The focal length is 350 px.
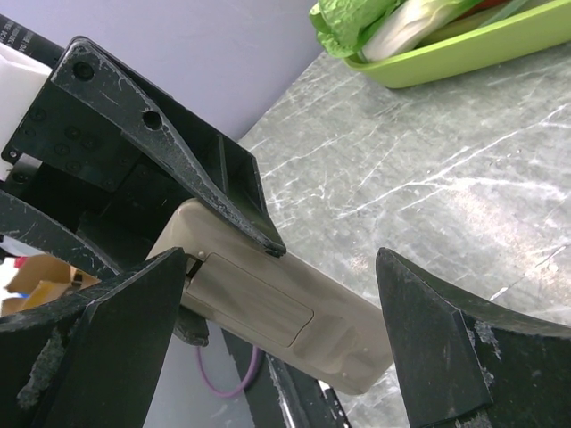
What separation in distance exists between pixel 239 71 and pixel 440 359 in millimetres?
658

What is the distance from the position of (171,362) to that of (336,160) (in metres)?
0.42

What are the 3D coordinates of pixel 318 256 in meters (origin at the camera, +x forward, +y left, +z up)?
(0.482, -0.037, -0.061)

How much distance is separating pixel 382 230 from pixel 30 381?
406 mm

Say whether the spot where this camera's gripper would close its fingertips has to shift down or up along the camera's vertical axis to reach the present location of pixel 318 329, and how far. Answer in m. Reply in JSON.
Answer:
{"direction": "down", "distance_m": 0.039}

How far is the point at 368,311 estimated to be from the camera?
173 mm

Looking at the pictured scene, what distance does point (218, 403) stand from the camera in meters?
0.49

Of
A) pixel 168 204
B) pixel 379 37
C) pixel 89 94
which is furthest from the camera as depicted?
pixel 379 37

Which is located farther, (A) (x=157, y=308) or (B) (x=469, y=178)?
(B) (x=469, y=178)

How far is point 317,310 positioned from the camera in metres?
0.17

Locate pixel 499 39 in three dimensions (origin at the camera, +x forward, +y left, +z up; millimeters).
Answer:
(368, -220, 183)

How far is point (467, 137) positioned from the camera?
413mm

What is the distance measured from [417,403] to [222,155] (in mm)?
136

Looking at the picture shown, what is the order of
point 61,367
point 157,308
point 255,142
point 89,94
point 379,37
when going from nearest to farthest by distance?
1. point 61,367
2. point 157,308
3. point 89,94
4. point 379,37
5. point 255,142

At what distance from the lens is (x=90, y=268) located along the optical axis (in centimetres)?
16.8

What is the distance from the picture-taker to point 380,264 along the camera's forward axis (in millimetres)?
141

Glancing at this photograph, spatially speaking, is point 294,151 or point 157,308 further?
point 294,151

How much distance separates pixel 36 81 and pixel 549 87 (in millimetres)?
457

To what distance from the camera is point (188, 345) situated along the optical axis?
56.7cm

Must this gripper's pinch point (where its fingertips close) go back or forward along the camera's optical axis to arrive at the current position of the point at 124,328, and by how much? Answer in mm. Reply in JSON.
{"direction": "back", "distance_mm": 52}

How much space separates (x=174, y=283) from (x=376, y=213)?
0.35 m

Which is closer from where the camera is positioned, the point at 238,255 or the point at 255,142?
the point at 238,255

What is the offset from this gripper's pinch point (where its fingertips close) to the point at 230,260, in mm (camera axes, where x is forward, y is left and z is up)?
(8, 22, -3)

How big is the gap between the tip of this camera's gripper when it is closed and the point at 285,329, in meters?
0.04

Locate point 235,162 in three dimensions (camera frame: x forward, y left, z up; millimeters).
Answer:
(203, 32, 28)

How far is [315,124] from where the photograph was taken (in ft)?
1.92

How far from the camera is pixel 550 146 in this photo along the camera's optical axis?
0.35 metres
